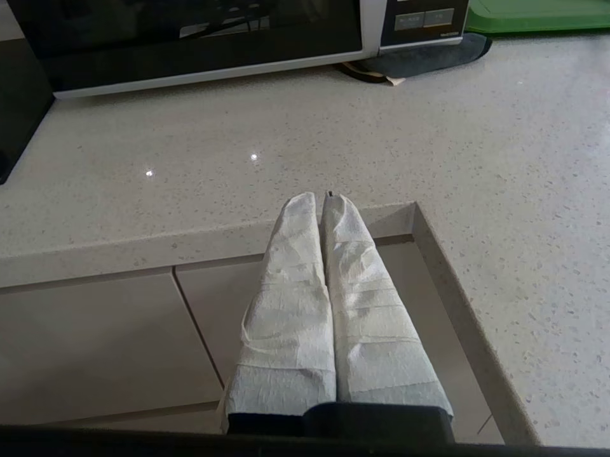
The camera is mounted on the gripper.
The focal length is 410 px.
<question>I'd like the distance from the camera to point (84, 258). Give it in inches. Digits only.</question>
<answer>12.7</answer>
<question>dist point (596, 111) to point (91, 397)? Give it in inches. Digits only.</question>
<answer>24.4</answer>
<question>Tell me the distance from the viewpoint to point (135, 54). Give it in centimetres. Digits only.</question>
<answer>43.7</answer>
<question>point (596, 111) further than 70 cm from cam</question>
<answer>no</answer>
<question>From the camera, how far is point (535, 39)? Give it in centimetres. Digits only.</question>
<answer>54.2</answer>
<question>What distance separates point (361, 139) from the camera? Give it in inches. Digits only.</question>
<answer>16.2</answer>
